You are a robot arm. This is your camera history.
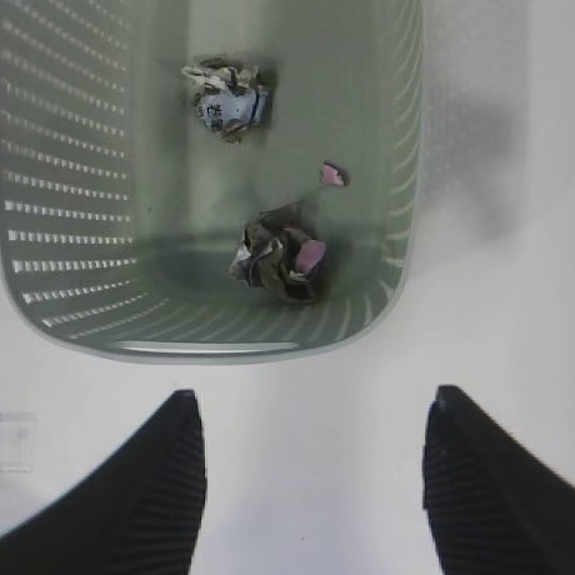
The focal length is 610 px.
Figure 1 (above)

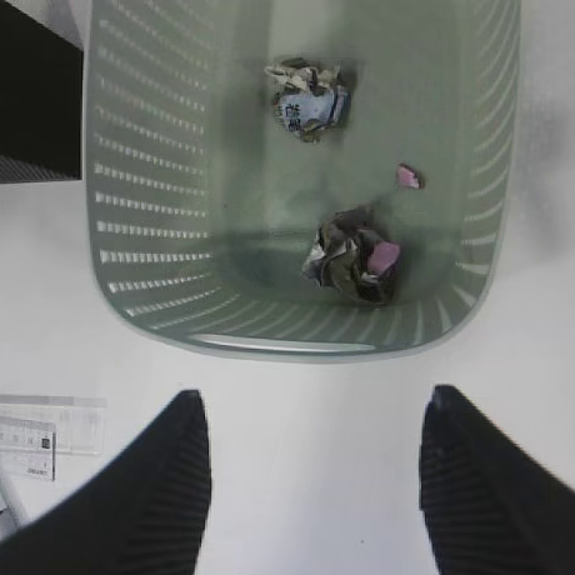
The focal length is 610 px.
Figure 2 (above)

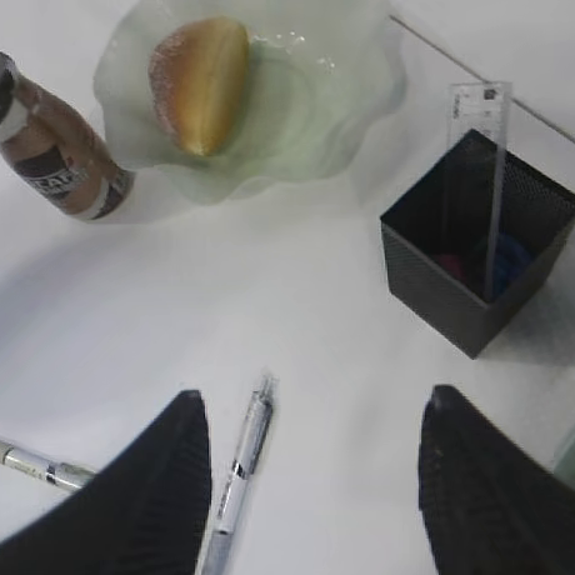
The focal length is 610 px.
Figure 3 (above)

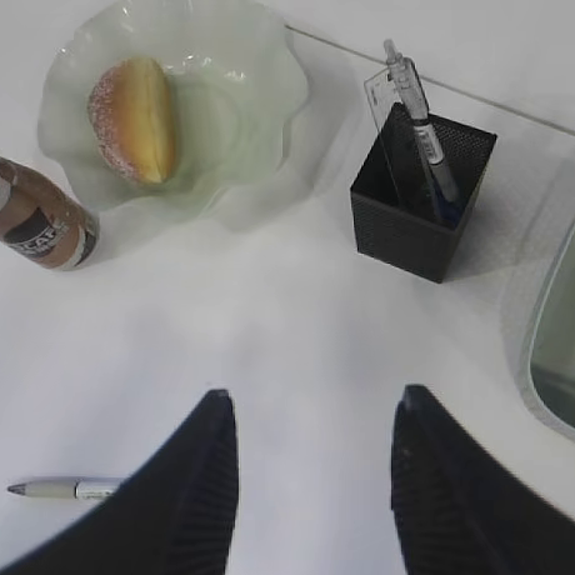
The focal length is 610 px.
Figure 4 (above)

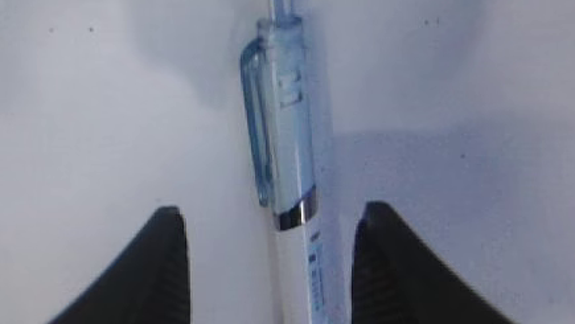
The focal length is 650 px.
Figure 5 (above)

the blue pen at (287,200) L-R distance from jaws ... right: 0.6 cm
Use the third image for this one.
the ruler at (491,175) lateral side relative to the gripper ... right
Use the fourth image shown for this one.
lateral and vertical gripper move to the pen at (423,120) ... right: 7.8 cm, then up: 0.1 cm
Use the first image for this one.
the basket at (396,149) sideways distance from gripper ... right: 4.3 cm
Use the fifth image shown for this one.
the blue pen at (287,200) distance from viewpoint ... 15.9 cm
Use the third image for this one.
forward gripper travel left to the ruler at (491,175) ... 22.5 cm
